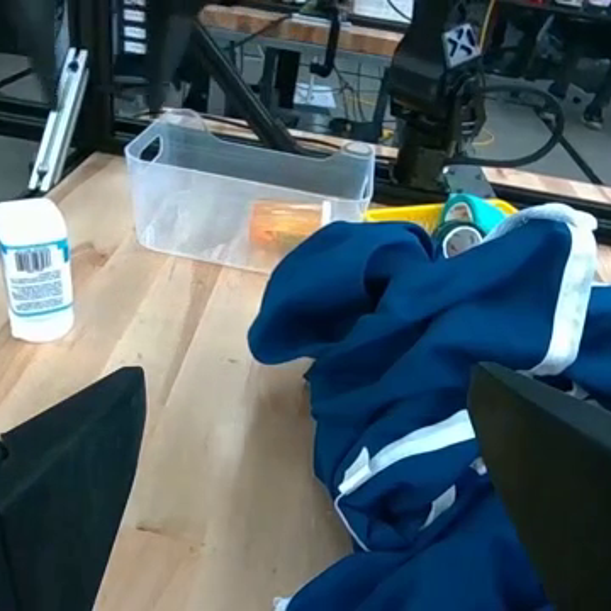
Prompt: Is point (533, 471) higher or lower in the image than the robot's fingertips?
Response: Lower

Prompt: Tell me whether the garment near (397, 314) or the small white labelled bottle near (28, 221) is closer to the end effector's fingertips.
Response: The garment

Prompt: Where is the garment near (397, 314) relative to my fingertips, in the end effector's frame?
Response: Right by 0.041 m; down by 0.026 m; forward by 0.110 m

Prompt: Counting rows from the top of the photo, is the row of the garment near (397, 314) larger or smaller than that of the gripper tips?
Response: Smaller

